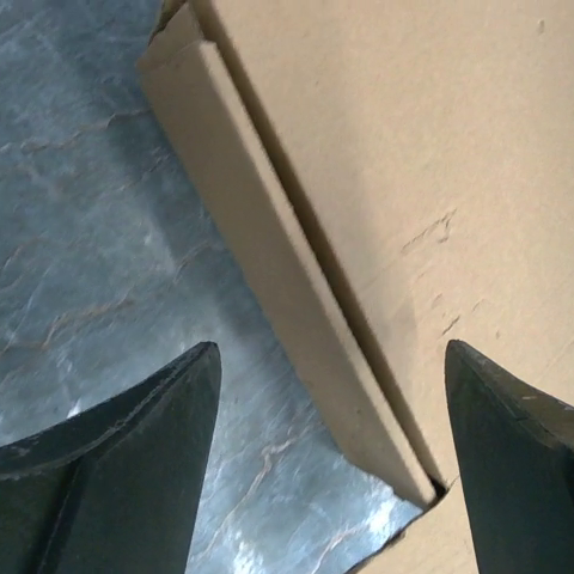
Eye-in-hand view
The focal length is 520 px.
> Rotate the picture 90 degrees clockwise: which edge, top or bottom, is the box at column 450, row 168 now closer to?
bottom
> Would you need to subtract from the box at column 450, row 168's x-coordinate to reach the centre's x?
yes
